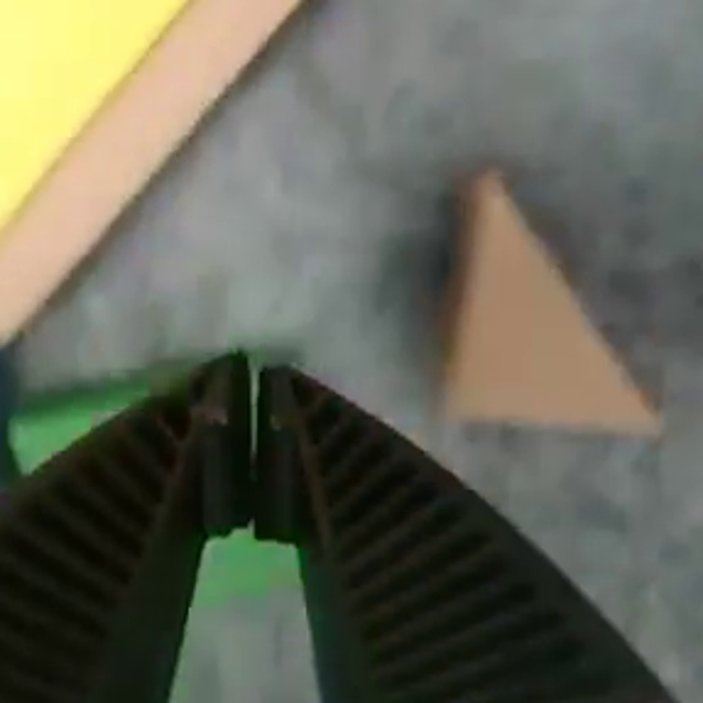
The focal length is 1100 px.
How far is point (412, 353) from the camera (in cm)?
15.7
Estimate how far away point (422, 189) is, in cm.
14.9
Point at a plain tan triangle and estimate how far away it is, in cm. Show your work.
Location: (532, 361)
Edge pixels: (445, 386), (576, 300)
Size in the image = sqrt((576 - 445)**2 + (386 - 300)**2) = 157 px
Actual size ~ 2.0 cm
Distance from the camera = focal length * actual size / size in the image = 1100 * 2.0 / 157 = 14.0 cm
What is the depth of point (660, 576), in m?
0.172
